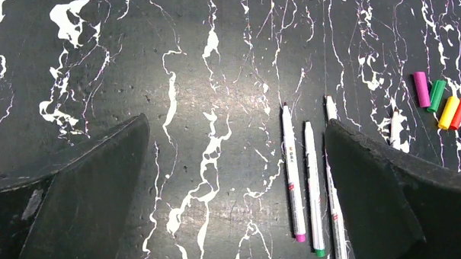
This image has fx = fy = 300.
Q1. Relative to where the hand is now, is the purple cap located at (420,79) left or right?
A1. right

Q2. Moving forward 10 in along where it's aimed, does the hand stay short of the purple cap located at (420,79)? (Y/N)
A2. N

